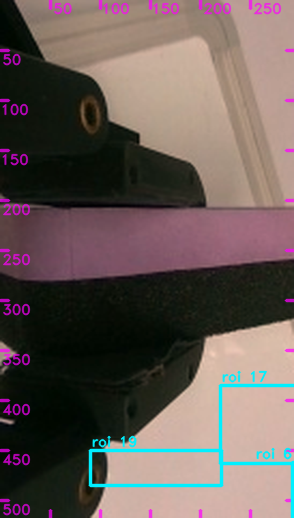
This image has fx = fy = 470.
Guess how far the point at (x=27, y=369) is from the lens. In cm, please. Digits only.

7.7

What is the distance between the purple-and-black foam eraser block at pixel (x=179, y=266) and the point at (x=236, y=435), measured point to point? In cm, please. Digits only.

15.8

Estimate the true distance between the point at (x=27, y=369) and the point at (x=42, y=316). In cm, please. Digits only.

0.9

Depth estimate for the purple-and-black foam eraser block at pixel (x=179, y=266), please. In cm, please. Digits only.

8.7

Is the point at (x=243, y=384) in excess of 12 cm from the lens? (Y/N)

Y

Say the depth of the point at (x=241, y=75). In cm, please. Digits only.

20.2

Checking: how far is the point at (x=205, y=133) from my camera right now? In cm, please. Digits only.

19.5

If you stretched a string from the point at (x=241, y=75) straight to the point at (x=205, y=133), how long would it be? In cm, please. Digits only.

3.5

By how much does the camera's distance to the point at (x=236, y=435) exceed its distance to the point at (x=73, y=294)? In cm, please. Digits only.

13.9

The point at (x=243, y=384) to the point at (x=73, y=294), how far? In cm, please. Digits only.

15.9

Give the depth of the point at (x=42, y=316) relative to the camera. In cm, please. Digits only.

7.9

